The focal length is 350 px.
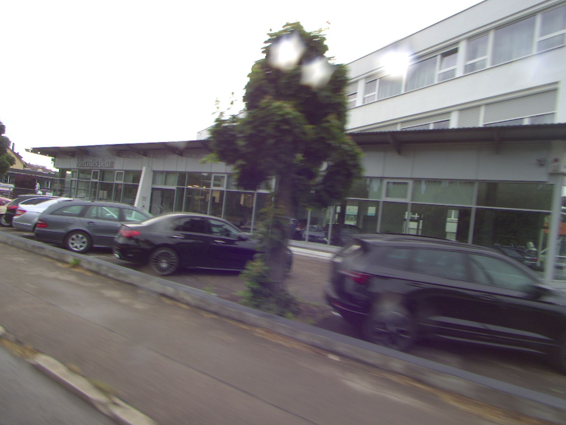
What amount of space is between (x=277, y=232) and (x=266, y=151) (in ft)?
4.51

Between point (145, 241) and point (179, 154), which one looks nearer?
point (145, 241)

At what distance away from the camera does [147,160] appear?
24.7 m

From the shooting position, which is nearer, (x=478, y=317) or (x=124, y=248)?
(x=478, y=317)

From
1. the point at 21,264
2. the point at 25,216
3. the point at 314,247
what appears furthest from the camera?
the point at 314,247

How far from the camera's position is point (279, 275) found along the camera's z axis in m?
6.31

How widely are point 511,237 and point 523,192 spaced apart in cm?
335

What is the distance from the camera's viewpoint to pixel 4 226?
47.5 ft

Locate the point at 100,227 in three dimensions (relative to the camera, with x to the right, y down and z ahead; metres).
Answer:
(-5.16, 0.41, 9.68)

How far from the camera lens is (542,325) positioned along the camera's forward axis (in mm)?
4916

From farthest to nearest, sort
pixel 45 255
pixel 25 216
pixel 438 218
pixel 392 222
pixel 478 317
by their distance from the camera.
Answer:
pixel 438 218 → pixel 392 222 → pixel 25 216 → pixel 45 255 → pixel 478 317

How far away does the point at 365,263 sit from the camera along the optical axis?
5.09 meters

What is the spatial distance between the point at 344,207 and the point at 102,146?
2421 cm

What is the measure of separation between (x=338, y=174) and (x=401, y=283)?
2216mm

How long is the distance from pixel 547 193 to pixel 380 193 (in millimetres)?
6480

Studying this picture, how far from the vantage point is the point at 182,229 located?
324 inches

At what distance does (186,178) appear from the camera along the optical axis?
22.5 m

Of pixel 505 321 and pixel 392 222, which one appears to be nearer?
pixel 505 321

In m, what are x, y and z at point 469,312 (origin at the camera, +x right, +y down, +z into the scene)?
(2.54, 1.31, 4.81)

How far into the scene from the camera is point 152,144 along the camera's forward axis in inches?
870

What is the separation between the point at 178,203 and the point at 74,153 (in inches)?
473

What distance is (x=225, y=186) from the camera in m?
20.6

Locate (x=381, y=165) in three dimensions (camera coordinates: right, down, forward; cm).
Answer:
(427, -198, 1543)
